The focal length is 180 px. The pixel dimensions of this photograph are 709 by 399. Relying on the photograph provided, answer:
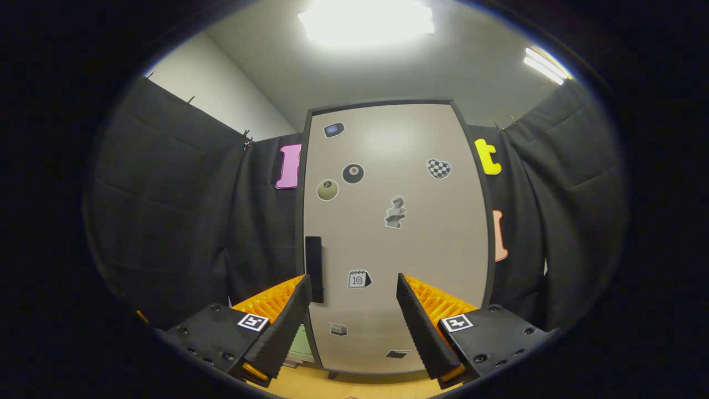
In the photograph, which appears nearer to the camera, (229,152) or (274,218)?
(274,218)

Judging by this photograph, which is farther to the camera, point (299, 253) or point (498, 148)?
point (498, 148)

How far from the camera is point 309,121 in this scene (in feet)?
1.331

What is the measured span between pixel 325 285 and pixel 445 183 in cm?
31.6

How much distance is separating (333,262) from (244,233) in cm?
84.8

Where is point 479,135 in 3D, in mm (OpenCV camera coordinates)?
(760, -477, 814)

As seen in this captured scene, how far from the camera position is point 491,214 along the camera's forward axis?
0.256m

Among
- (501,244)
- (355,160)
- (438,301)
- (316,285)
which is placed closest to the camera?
(438,301)

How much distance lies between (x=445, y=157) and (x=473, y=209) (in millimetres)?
125

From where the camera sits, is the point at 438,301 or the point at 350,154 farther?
the point at 350,154

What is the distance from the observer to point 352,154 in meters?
0.353

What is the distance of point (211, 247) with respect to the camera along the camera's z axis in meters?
0.839

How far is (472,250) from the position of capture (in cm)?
25.6

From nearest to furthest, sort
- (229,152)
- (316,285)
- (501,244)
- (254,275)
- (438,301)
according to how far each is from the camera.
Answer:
1. (438,301)
2. (316,285)
3. (501,244)
4. (254,275)
5. (229,152)

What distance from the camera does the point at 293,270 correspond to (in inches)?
32.63

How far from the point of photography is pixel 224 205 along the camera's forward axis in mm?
967

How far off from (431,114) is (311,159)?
0.980 feet

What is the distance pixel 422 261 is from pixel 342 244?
0.151m

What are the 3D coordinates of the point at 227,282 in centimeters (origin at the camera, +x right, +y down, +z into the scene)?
(-81.7, 57.0, 79.1)

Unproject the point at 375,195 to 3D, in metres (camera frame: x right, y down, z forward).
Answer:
(0.036, -0.018, 0.323)

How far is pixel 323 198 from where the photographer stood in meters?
0.345

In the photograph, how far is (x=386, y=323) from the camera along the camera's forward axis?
0.877 ft

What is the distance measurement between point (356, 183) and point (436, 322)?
295 millimetres
